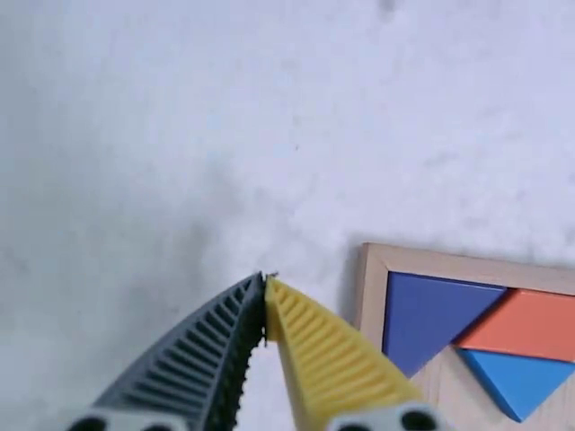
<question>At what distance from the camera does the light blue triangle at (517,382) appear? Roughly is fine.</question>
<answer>15 cm.</answer>
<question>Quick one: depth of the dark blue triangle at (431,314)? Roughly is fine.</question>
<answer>Depth: 15 cm.</answer>
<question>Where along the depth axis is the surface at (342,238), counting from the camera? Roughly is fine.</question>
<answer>The depth is 15 cm.</answer>
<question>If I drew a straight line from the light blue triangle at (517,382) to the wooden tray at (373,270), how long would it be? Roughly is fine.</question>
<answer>7 cm</answer>
